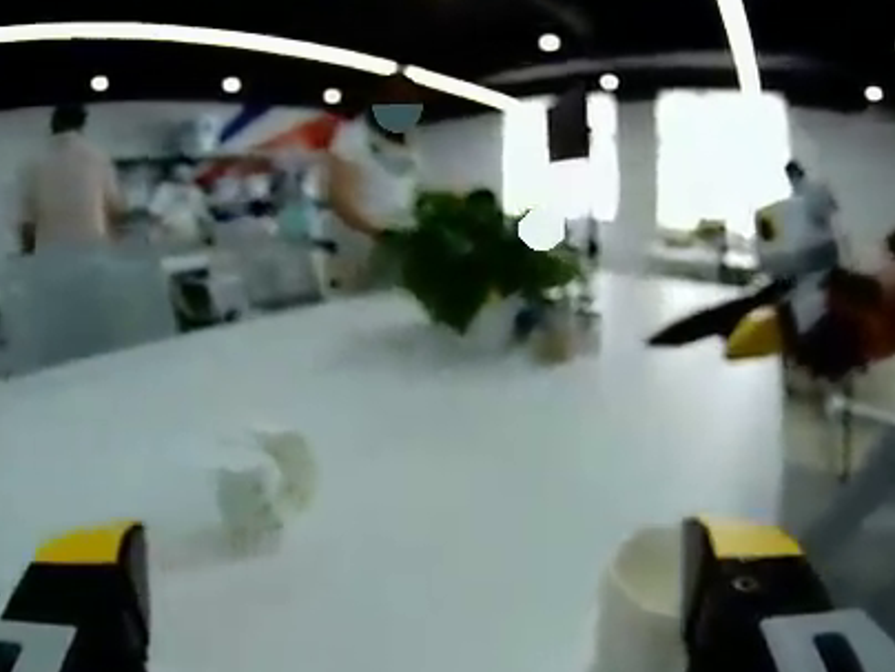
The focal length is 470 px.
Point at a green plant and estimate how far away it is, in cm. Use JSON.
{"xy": [466, 256], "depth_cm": 77.1}
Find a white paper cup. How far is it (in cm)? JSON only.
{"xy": [636, 628], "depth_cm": 17.5}
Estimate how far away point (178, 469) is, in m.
0.49
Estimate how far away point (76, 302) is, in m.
0.91
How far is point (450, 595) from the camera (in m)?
0.32
